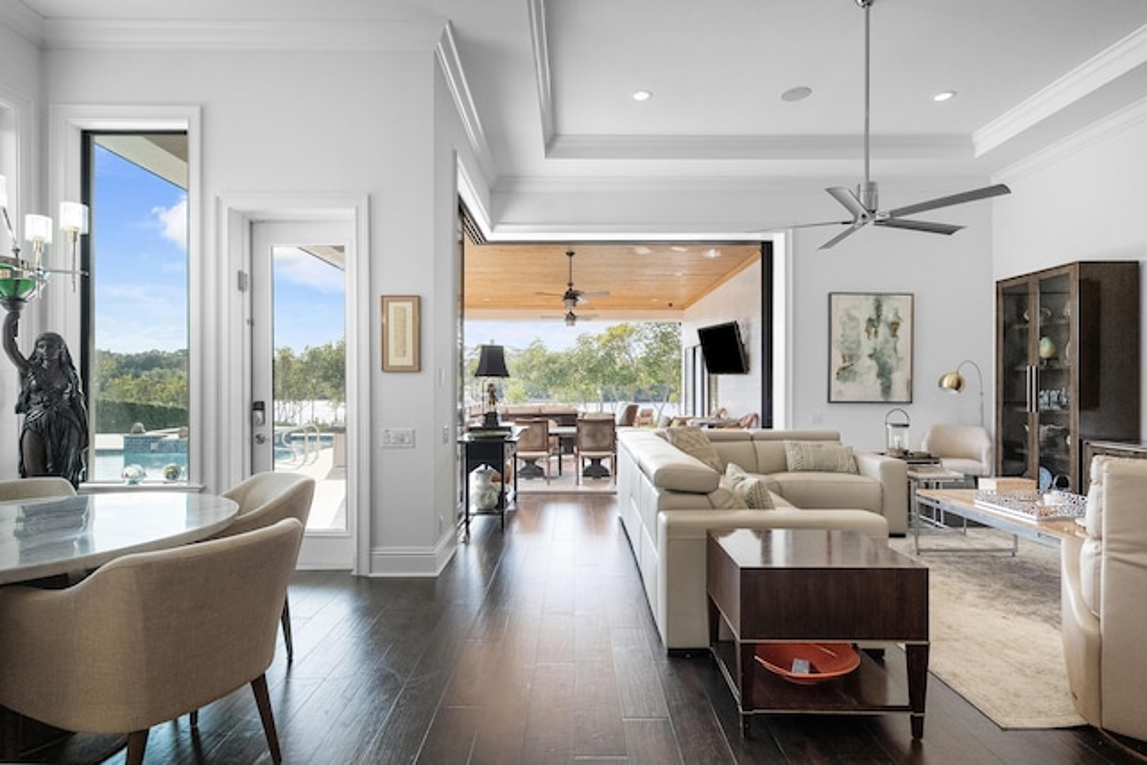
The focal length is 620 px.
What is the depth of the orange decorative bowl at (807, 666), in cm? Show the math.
Edge pixels: (754, 659), (860, 659)
Actual size: about 39.2 cm
Size in the image = 860 - 754 = 106 px
Depth = focal length * actual size / size in the image = 620 * 39.2 / 106 = 229.3 cm
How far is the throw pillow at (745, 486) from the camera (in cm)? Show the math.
Edge pixels: (726, 466), (772, 509)
Actual size: about 31.8 cm
Size in the image = sqrt((772 - 726)^2 + (509 - 466)^2) = 63 px
Depth = focal length * actual size / size in the image = 620 * 31.8 / 63 = 313.0 cm
